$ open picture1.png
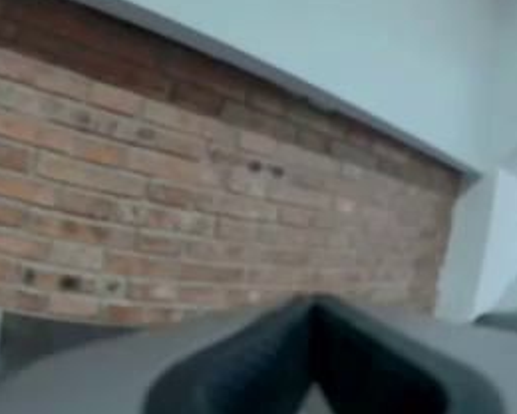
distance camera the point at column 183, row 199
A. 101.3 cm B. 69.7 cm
B
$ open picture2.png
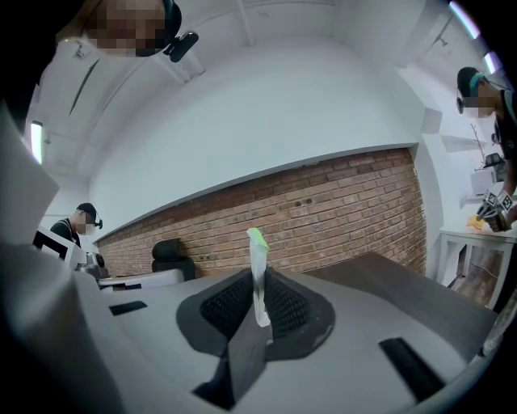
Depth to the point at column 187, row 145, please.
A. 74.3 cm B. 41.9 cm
A
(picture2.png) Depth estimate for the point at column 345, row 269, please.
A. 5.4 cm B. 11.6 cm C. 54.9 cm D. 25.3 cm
C
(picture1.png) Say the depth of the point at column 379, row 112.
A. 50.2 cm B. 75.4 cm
B
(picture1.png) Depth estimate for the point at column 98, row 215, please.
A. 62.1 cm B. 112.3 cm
A
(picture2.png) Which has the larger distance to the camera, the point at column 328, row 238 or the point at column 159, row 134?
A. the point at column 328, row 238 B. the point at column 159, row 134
B
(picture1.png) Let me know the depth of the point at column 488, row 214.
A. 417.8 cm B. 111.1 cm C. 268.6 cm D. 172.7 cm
B
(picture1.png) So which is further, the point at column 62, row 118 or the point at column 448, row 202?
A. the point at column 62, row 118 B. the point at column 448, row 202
B
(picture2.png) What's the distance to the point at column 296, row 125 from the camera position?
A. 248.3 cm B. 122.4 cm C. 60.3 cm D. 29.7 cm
C
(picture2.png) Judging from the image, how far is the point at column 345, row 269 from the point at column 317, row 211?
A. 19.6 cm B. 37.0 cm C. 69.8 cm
B
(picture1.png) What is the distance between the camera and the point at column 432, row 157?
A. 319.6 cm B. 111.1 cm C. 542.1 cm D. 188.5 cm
B
